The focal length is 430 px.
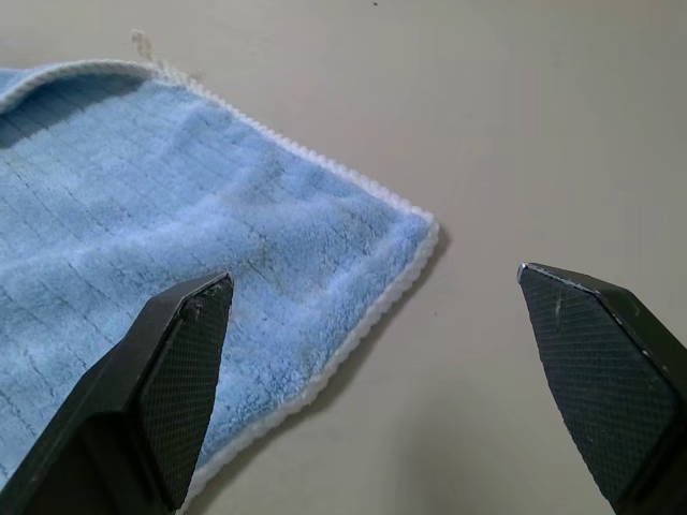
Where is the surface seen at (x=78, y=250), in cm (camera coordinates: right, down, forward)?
(-11.4, -0.3, 18.4)

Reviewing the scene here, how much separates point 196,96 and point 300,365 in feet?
0.66

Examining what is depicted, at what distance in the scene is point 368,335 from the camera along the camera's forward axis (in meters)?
0.16

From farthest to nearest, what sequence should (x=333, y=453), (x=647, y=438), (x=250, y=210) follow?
1. (x=250, y=210)
2. (x=333, y=453)
3. (x=647, y=438)

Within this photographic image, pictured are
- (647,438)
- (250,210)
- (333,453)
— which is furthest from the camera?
(250,210)

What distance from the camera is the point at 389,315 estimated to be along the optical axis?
0.17m

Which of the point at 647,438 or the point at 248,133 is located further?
the point at 248,133

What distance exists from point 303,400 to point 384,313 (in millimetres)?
46

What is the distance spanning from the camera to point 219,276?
0.314 feet

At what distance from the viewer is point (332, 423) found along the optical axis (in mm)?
143

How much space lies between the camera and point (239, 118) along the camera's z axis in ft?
0.83

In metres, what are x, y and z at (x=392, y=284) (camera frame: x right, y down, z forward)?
(0.022, 0.011, 0.173)

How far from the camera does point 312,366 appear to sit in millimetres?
151

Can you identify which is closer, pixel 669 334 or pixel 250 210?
pixel 669 334

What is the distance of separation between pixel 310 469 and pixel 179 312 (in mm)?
88

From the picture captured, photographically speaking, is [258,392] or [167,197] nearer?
[258,392]

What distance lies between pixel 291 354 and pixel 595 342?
10.4 centimetres

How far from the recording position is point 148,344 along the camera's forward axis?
0.213ft

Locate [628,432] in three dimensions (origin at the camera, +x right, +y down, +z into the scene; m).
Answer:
(0.045, 0.027, 0.065)

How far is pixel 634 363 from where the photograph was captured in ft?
0.21

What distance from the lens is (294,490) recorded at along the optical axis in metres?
0.13

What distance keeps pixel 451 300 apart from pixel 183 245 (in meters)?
0.11

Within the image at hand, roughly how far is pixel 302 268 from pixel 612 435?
12.7cm
